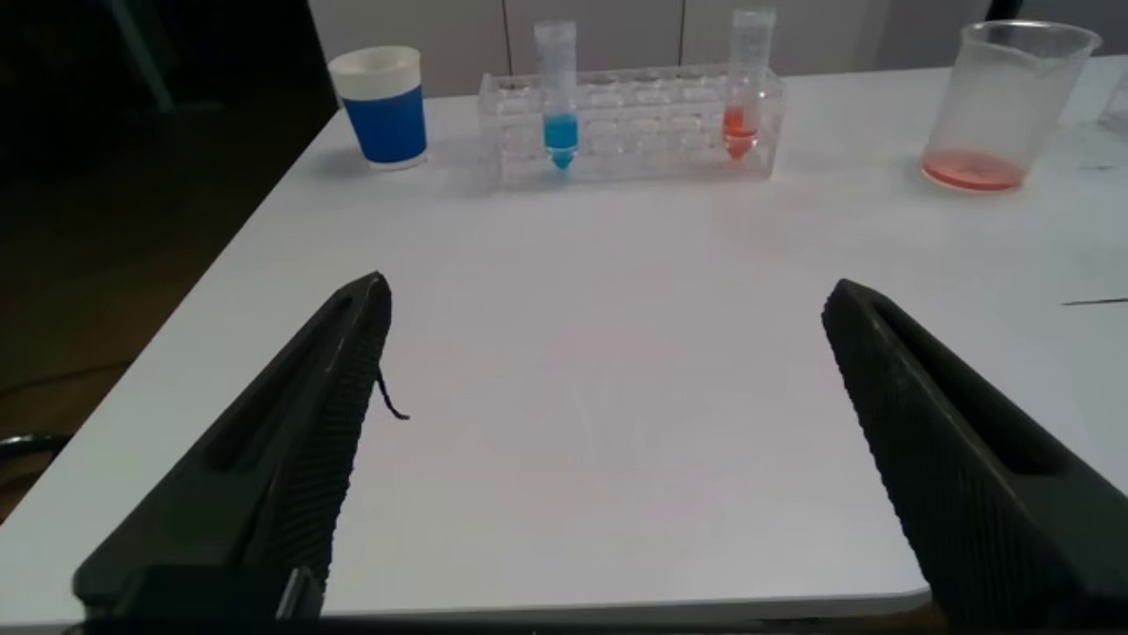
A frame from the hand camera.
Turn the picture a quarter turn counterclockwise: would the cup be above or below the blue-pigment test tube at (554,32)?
below
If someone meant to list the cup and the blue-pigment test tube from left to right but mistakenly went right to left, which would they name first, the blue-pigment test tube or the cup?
the blue-pigment test tube
